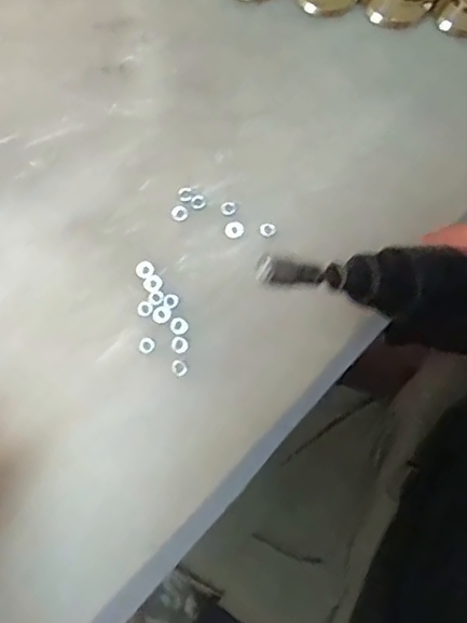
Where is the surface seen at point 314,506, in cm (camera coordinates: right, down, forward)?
(5.9, 13.5, 51.7)

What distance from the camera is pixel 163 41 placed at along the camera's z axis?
0.358m

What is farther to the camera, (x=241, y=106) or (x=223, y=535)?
(x=223, y=535)

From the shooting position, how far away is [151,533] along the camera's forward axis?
35.4 cm

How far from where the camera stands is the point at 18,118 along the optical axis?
0.352m

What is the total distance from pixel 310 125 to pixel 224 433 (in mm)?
173

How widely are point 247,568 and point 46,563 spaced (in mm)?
191

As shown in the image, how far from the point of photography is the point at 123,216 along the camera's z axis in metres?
0.356

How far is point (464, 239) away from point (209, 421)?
0.160 meters

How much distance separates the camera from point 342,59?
357 mm

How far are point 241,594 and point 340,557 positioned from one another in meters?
0.077

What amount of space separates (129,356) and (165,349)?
19 millimetres

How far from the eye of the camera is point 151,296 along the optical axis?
353 millimetres

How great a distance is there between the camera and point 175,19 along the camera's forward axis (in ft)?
1.169

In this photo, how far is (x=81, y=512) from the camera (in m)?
0.357

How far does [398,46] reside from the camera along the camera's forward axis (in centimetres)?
36.1

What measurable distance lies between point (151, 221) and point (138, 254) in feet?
0.064

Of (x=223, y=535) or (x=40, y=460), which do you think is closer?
(x=40, y=460)

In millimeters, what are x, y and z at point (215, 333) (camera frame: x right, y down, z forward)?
(-10, 9, 356)

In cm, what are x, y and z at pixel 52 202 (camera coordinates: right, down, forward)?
(-10.3, -6.2, 35.4)

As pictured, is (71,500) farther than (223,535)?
No
